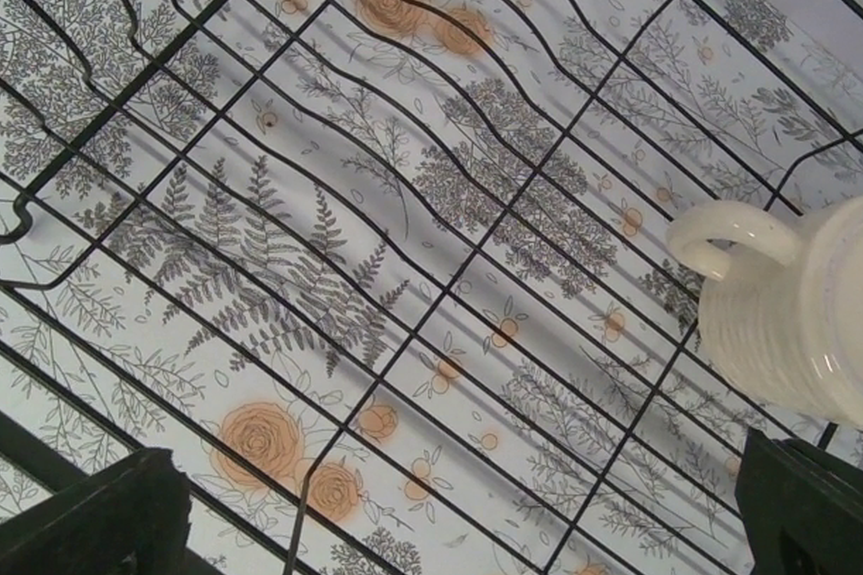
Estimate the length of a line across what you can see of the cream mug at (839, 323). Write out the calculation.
True span ≈ 8.9 cm
Opposite edges: (833, 205), (846, 425)
Span in the image = √((846 − 833)² + (425 − 205)²) = 220 px
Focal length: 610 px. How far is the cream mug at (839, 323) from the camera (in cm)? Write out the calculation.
Depth = focal length × true span ÷ span in the image = 610 × 8.9 ÷ 220 = 24.7 cm
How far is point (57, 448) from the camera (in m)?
0.268
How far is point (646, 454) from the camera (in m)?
0.327
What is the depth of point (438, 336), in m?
0.311
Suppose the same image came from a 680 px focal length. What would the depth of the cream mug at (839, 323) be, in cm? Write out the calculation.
Depth = focal length × true span ÷ span in the image = 680 × 8.9 ÷ 220 = 27.5 cm
